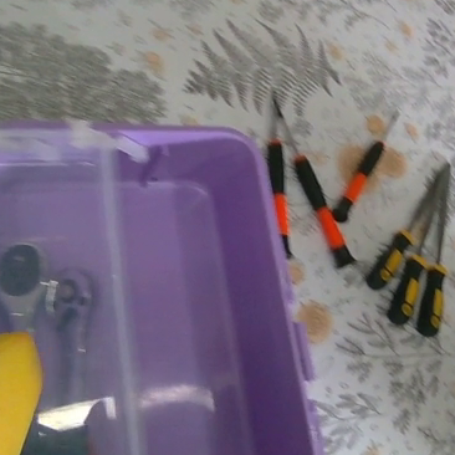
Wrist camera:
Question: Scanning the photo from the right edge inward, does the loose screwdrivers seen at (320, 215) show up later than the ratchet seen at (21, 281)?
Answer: no

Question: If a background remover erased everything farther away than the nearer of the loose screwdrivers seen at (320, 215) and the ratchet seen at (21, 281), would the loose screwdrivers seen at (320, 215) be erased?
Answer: yes

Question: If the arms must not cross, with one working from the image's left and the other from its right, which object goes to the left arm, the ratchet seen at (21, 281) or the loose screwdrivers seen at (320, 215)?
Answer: the ratchet

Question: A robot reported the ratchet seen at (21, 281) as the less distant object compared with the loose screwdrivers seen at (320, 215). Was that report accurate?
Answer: yes

